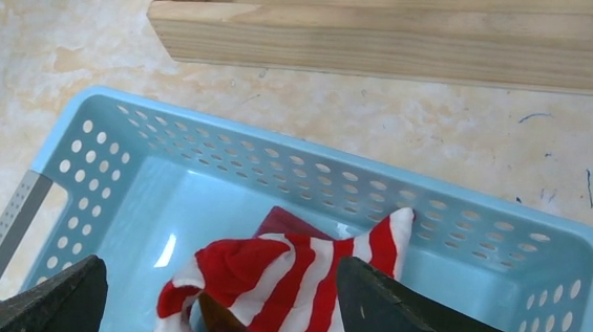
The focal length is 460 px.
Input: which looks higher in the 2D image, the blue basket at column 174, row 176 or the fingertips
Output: The blue basket at column 174, row 176.
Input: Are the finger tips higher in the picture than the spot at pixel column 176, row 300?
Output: Yes.
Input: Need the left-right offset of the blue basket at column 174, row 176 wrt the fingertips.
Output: 4.1 cm to the left.
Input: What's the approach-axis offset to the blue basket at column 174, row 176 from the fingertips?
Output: Approx. 15.5 cm.
